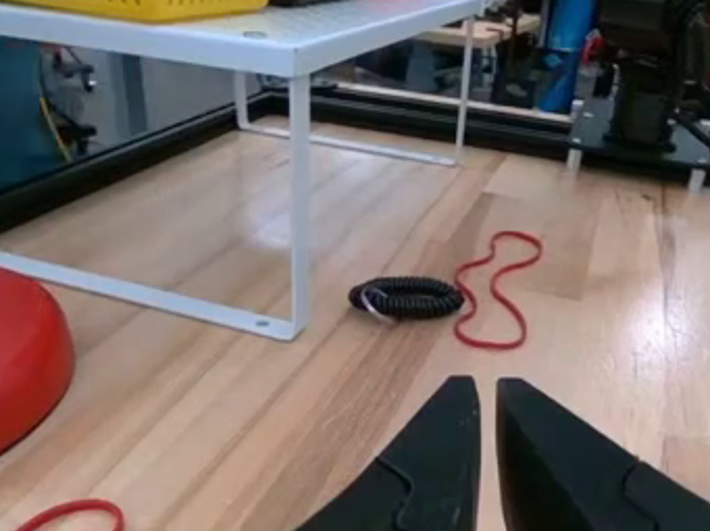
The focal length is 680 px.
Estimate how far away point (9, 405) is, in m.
0.246
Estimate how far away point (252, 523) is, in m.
0.227
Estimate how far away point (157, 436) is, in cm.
26.0
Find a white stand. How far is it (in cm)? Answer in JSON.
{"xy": [282, 40], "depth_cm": 26.9}
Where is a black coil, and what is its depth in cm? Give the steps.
Pixel: (411, 298)
Edge pixels: (348, 298), (463, 298)
Apparent size = 463 - 348 = 115 px
Actual size: about 6.1 cm
Depth = focal length * actual size / apparent size = 680 * 6.1 / 115 = 36.1 cm
